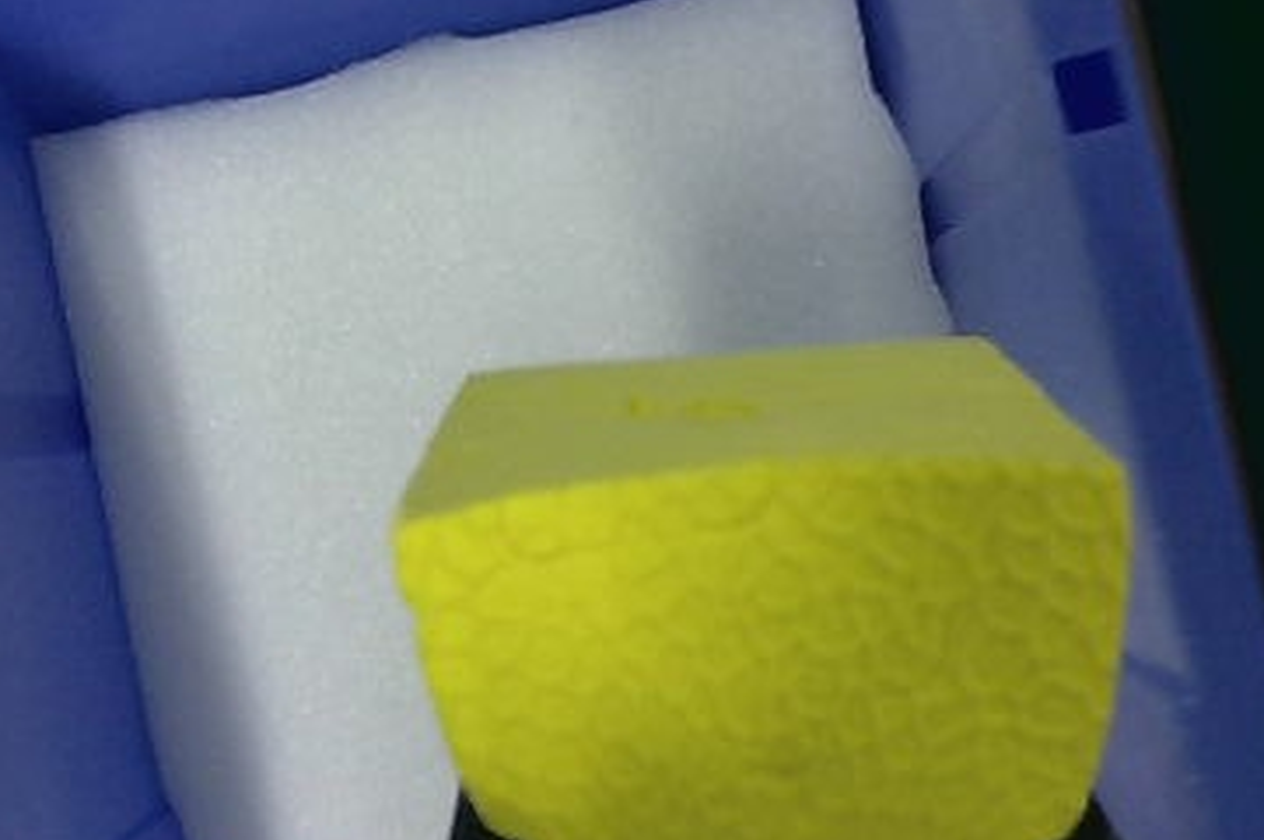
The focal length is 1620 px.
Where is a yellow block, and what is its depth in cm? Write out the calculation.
Pixel: (765, 614)
Endpoints: (442, 722), (1104, 722)
Span in pixels = 1104 - 442 = 662 px
Real span ≈ 5.4 cm
Depth = focal length × real span / span in pixels = 1620 × 5.4 / 662 = 13.2 cm
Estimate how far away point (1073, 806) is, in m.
0.133
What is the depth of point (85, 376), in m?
0.321
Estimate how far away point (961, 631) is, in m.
0.129
